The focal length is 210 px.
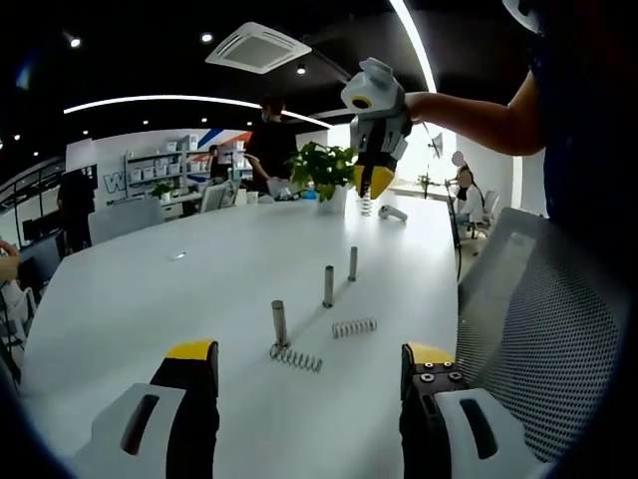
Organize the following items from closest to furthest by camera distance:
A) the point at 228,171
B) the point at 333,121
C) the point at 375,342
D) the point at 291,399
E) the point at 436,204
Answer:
the point at 291,399
the point at 375,342
the point at 436,204
the point at 228,171
the point at 333,121

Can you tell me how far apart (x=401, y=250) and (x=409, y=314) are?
26.0 centimetres

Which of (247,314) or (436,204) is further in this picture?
(436,204)

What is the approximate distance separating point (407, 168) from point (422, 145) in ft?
2.38

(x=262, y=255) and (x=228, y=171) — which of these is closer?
(x=262, y=255)

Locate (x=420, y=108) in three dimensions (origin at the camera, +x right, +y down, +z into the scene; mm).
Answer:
(166, -219, 249)

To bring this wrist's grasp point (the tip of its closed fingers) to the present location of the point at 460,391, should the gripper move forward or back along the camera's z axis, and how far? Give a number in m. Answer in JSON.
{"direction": "back", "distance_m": 0.063}

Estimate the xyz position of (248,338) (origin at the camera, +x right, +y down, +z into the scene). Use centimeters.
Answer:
(-7.8, 10.7, 22.3)

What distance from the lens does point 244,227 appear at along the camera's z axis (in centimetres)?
75.3

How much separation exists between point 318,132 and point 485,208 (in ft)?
17.20

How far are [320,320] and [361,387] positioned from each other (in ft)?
0.36

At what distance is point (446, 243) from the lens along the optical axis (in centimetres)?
53.9

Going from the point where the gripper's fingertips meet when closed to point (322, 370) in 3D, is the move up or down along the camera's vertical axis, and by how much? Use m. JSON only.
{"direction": "down", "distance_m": 0.062}

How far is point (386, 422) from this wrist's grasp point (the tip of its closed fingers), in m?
0.10

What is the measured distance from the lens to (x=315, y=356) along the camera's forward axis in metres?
0.20

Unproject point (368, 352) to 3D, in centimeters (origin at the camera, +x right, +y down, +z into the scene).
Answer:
(5.7, 11.4, 20.2)

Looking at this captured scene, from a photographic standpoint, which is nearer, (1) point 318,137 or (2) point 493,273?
(2) point 493,273

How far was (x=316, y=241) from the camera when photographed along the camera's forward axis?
0.56m

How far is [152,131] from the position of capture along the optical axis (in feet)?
11.13

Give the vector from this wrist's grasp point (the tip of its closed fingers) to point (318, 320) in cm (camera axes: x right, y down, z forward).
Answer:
(0.1, 3.6, 14.3)

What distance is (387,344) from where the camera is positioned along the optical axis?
0.692 feet

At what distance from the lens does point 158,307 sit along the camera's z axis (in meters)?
0.26

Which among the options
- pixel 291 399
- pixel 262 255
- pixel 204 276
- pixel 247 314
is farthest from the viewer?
pixel 262 255

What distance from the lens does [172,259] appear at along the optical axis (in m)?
0.45

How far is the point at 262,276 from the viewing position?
374 millimetres

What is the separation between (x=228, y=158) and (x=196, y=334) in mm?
4405

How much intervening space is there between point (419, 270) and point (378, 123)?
0.926 feet
